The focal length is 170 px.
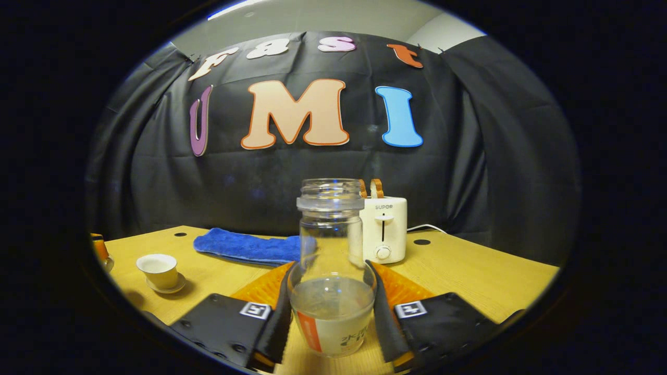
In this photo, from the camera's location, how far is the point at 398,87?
555 millimetres

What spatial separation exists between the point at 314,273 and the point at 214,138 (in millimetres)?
692

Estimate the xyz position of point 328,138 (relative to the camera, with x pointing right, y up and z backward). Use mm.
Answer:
(-21, 210, -551)

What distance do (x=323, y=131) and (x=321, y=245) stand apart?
0.533m

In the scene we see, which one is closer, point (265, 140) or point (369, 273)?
point (369, 273)

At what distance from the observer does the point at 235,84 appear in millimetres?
502

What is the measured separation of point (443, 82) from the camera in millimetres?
551

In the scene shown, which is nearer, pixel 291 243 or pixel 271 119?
pixel 291 243

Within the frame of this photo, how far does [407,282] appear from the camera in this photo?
9.2 centimetres

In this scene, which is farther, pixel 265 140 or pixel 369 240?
pixel 265 140

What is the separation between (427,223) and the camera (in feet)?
1.924

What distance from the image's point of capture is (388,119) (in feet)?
1.827

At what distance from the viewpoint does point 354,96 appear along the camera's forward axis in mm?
545

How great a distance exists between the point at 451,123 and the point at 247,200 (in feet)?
3.054

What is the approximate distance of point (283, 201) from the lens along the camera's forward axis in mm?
569

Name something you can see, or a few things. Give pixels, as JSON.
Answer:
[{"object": "uncapped water bottle", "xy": [331, 271]}]

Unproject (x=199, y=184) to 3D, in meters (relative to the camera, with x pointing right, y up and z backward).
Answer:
(-0.560, 0.033, -0.526)

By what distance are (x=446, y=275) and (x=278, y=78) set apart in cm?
92.0
